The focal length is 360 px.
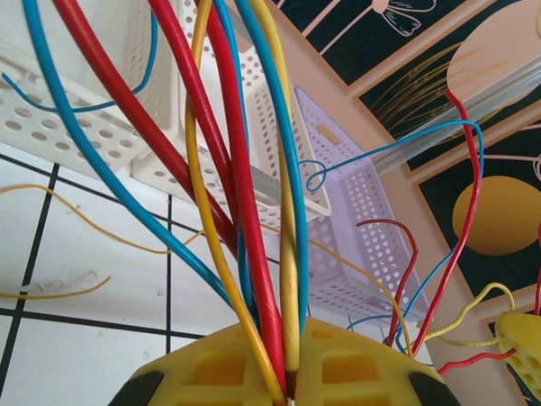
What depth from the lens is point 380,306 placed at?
1.476 ft

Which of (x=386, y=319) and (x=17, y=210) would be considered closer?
(x=17, y=210)

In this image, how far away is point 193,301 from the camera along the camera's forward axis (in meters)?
0.299

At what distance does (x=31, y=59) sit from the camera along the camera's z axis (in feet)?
0.611

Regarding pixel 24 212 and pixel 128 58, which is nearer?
pixel 24 212

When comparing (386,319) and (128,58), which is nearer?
(128,58)

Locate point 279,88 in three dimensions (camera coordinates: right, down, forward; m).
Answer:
(0.002, -0.021, 0.064)

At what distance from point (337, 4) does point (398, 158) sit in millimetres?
452

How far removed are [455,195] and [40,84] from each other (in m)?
0.834

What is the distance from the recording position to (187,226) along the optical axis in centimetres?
33.7

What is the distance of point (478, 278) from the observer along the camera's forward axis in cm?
72.5

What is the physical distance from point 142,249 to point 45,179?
85mm

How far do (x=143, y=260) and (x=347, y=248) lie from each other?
0.402 m

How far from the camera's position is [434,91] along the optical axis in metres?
0.796

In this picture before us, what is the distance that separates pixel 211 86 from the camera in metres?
0.500

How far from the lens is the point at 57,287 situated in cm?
22.1

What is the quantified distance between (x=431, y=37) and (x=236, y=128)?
2.491 ft

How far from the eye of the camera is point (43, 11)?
1.057ft

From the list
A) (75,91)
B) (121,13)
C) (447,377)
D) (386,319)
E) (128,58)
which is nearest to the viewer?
(75,91)

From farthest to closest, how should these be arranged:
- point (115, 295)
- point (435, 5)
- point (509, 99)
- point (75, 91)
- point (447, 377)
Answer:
point (509, 99) → point (447, 377) → point (435, 5) → point (115, 295) → point (75, 91)

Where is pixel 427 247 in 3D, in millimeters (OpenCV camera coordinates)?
(362, 102, 815)

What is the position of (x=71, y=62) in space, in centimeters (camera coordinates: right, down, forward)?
(-17.7, -12.5, 31.7)

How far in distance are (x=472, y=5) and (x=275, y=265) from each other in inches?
23.84
